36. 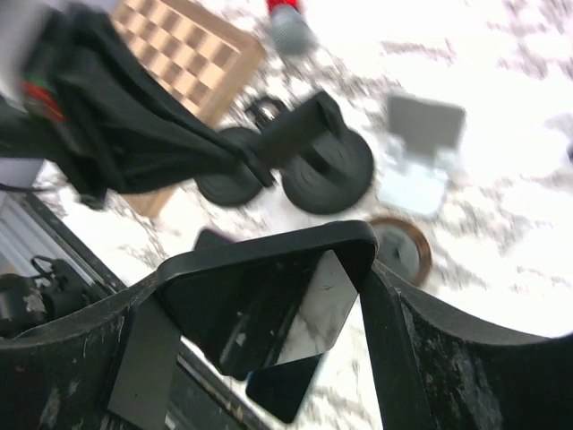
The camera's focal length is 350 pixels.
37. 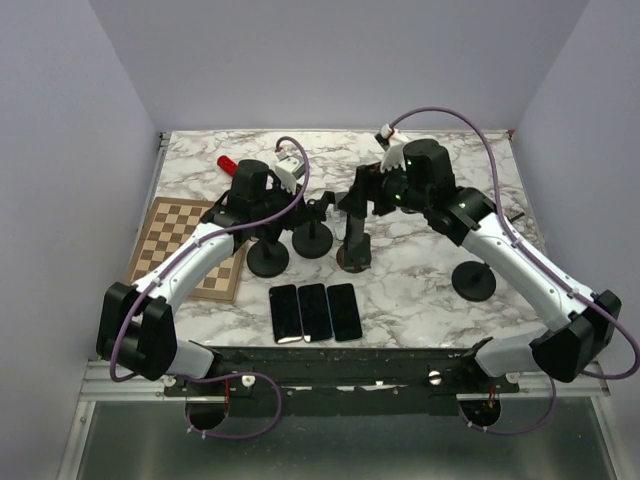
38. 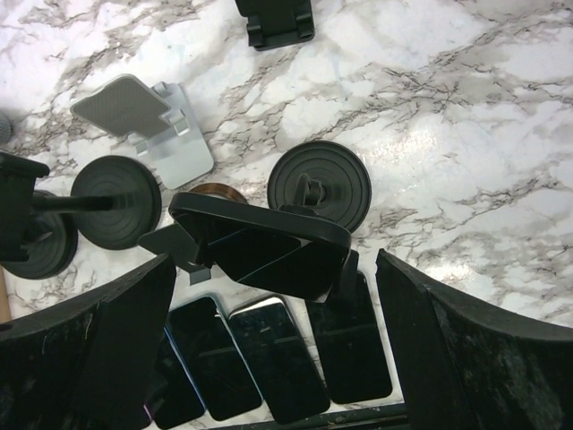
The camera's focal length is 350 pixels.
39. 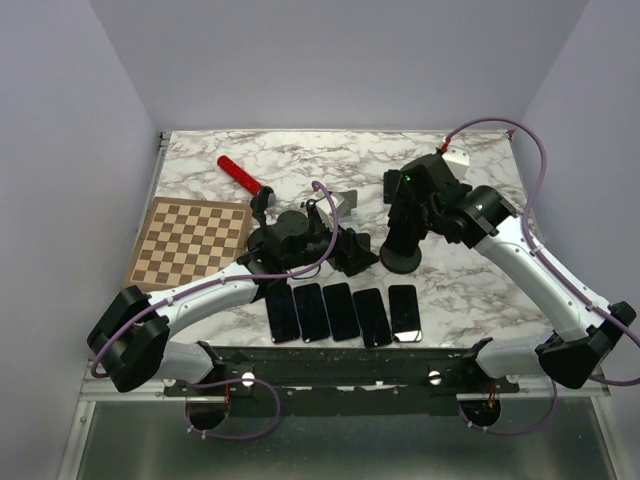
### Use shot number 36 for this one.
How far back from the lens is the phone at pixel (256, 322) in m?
approximately 0.131 m

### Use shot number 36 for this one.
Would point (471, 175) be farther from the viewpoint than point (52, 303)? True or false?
false

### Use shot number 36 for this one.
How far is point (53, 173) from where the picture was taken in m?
approximately 0.617 m

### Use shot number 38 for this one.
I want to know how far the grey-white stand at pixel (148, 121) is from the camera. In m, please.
approximately 0.348 m

